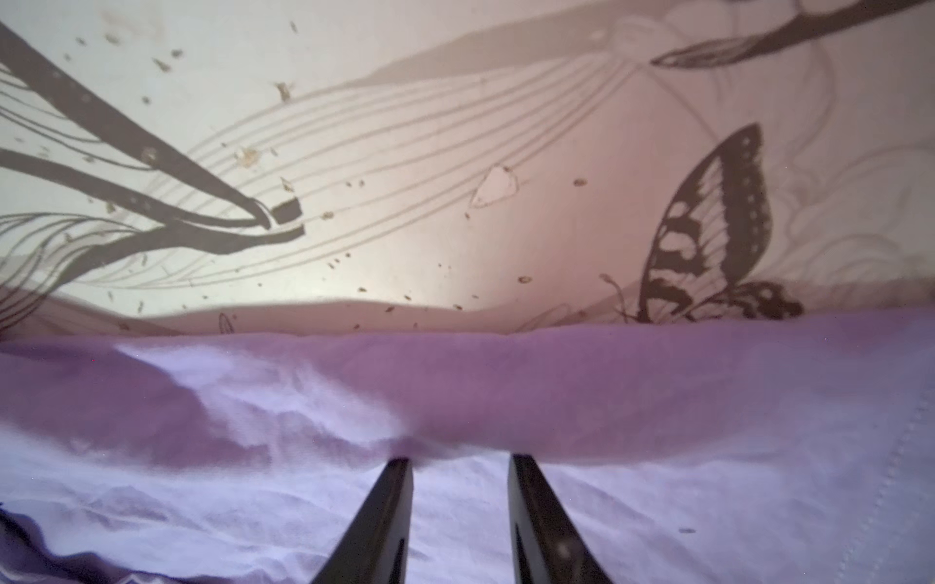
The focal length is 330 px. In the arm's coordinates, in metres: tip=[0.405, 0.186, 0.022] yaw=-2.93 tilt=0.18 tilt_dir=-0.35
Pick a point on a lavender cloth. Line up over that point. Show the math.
Lavender cloth: at (732, 447)
Spot straight below the gripper: (464, 459)
Error right in the picture ≈ 0.071 m
Error up in the picture ≈ 0.013 m
Picture right, in the arm's axes = (cos(yaw), sin(yaw)) = (cos(-2.93), sin(-2.93)) = (-0.978, -0.210)
Picture up, in the arm's axes = (-sin(yaw), cos(yaw)) = (0.210, -0.978)
Move = error right × picture right + error up × picture up = 0.071 × (-0.978, -0.210) + 0.013 × (0.210, -0.978) = (-0.067, -0.028) m
Goal = tip + move = (0.405, 0.186) + (-0.067, -0.028) = (0.338, 0.158) m
Length of the move = √((-0.067)² + (-0.028)²) = 0.073 m
Lined up before the move (within 0.02 m)? 0.073 ≥ 0.02, so no
